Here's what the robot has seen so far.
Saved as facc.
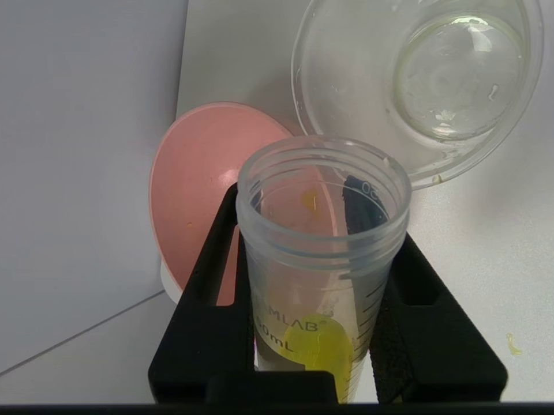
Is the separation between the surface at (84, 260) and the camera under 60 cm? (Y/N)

Y.

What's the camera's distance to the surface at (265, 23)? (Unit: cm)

~27 cm.

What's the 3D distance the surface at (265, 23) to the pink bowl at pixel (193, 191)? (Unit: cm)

~13 cm.

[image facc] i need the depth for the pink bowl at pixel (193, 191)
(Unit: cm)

~28 cm.

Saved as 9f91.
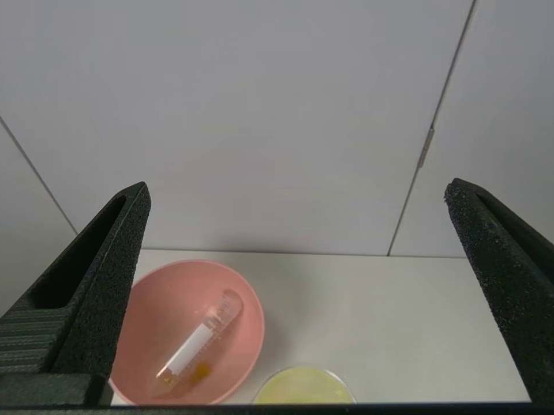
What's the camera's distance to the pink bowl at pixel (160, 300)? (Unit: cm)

~40 cm.

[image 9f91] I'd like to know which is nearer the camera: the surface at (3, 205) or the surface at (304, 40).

The surface at (304, 40).

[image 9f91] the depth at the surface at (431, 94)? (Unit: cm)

~31 cm.

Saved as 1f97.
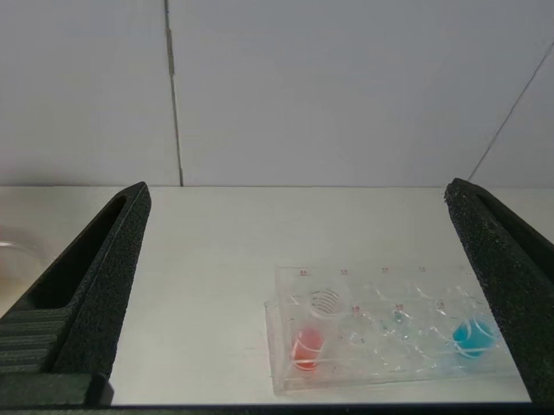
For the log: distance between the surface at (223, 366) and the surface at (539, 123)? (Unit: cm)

~49 cm.

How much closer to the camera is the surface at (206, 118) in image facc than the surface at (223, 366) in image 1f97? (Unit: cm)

11 cm.

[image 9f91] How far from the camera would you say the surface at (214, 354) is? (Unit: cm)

~39 cm.

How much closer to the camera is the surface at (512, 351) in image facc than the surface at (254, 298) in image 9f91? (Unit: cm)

14 cm.

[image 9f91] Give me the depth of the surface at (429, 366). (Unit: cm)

~40 cm.

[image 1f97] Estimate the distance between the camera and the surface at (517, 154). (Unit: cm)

~52 cm.

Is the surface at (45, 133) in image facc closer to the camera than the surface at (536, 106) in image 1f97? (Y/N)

Y.

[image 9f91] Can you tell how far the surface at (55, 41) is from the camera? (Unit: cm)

~29 cm.

